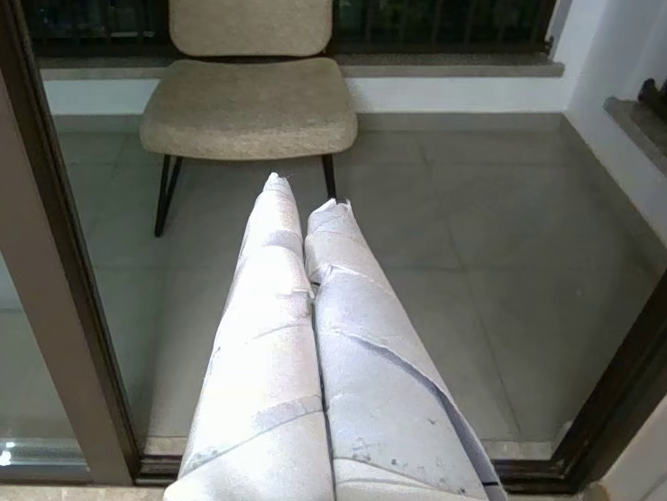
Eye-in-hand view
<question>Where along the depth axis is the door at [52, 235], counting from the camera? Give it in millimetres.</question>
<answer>689</answer>
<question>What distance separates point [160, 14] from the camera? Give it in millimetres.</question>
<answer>2101</answer>
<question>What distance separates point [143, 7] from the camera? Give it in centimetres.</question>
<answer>208.9</answer>
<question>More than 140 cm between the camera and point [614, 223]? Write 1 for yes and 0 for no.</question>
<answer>1</answer>
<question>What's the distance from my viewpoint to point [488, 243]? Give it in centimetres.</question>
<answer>185.5</answer>
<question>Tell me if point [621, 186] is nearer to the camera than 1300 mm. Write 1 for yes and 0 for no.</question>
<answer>0</answer>
